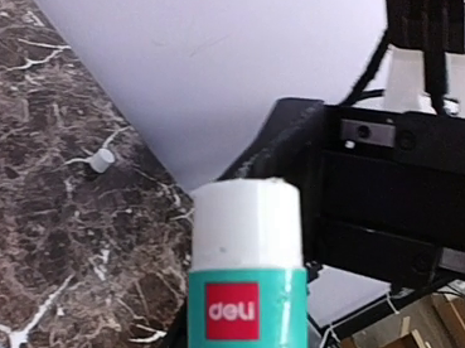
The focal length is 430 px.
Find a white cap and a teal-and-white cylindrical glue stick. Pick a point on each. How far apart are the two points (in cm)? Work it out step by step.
White cap: pixel (245, 218), depth ~ 7.7 cm
Teal-and-white cylindrical glue stick: pixel (247, 322), depth ~ 7.3 cm
Offset across the image ~ 1.8 cm
Depth offset = 7.7 - 7.3 = 0.4 cm
Straight-line distance = sqrt(offset across the image**2 + depth offset**2) = sqrt(1.8**2 + 0.4**2) = 1.8 cm
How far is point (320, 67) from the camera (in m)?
0.641
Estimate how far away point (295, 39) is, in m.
0.632
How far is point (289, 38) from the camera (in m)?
0.633
